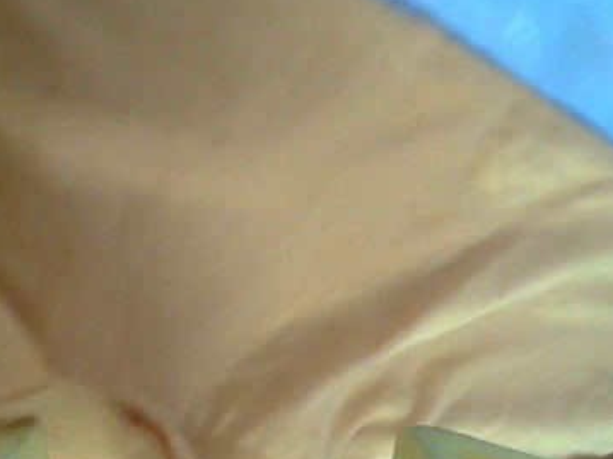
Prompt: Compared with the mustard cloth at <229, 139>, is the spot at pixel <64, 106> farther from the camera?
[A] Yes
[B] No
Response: [B]

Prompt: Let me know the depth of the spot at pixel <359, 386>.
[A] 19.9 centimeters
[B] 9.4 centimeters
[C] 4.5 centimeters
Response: [A]

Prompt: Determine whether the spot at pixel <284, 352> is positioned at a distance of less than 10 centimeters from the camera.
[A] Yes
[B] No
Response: [B]

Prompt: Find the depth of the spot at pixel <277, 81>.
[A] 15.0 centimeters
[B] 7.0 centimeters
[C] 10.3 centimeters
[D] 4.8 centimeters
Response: [A]

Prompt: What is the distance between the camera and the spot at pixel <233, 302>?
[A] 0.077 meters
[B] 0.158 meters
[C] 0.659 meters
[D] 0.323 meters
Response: [B]

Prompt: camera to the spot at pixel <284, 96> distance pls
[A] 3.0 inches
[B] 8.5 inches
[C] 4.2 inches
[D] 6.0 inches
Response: [D]

